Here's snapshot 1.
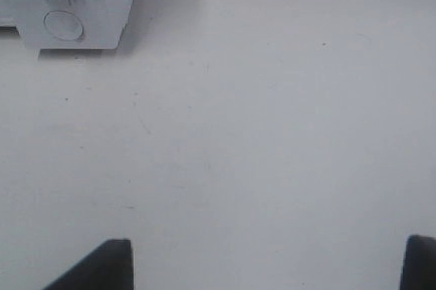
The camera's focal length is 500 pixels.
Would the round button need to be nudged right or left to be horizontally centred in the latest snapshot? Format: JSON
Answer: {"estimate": "right"}
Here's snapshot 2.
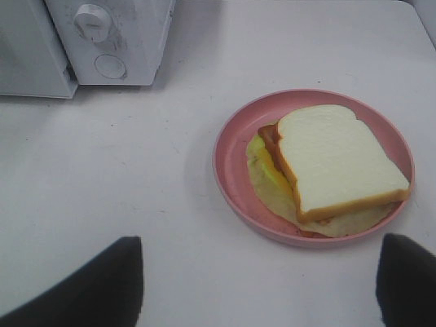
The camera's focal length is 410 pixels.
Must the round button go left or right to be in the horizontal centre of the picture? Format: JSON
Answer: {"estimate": "right"}
